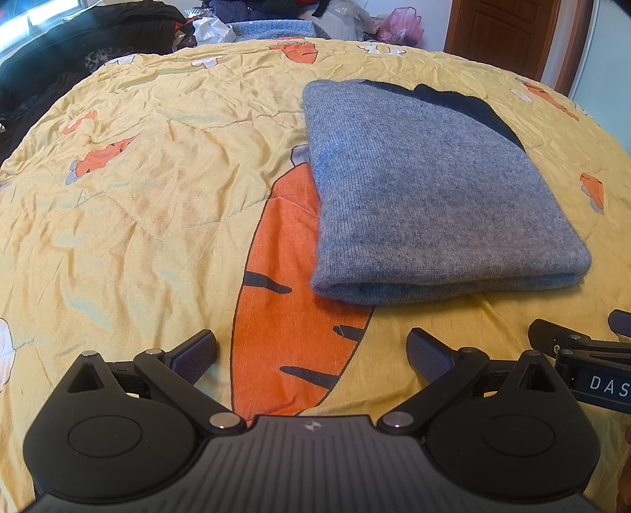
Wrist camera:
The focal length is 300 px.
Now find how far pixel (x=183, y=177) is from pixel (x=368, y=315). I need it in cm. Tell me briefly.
About 17.9 centimeters, straight-line.
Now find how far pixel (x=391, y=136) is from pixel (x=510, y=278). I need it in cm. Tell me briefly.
About 12.0 centimeters, straight-line.
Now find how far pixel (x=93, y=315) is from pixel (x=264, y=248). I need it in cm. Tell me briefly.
About 12.0 centimeters, straight-line.
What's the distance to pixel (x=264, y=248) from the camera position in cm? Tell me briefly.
17.8 centimeters, roughly.
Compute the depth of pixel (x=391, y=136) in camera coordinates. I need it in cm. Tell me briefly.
The camera is 18.1 centimeters from pixel (x=391, y=136).
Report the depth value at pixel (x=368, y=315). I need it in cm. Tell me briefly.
I'd estimate 15.4 centimeters.
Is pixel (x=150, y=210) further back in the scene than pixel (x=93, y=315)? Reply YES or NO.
YES
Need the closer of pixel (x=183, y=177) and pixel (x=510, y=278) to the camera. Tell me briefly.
It's pixel (x=510, y=278).
